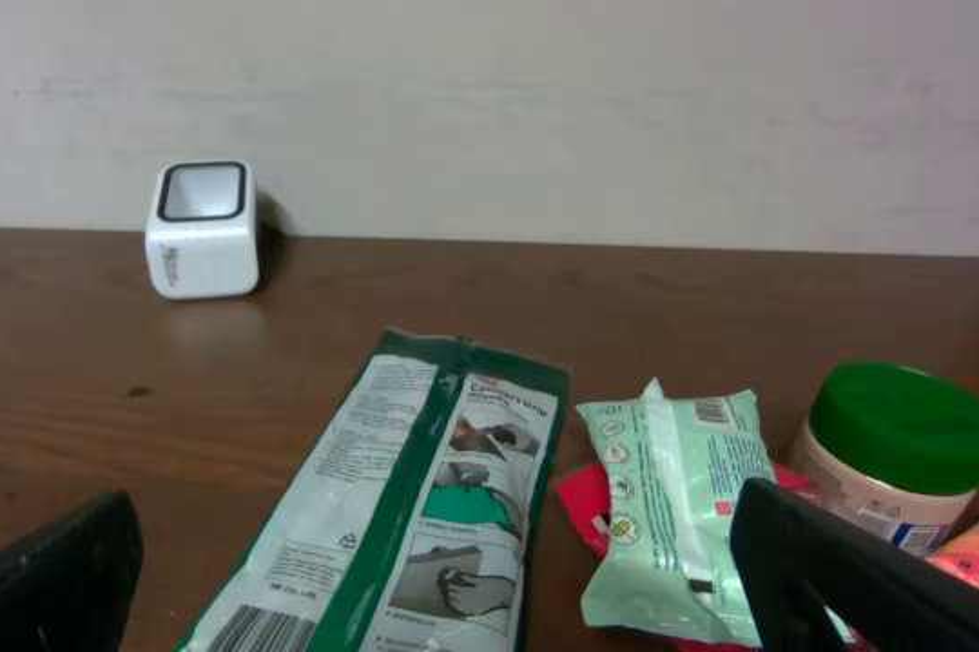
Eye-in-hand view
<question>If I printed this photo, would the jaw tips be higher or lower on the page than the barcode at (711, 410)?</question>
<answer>lower</answer>
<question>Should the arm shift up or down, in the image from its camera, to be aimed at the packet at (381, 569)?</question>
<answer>down</answer>
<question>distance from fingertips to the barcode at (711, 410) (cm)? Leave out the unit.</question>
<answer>21.3</answer>
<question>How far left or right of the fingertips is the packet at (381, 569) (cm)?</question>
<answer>2.0 to the left</answer>
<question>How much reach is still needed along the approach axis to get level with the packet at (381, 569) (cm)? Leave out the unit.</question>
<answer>12.0</answer>
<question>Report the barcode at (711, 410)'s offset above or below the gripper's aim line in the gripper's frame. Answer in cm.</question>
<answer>7.4 down</answer>
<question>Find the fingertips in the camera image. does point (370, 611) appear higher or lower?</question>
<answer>lower</answer>
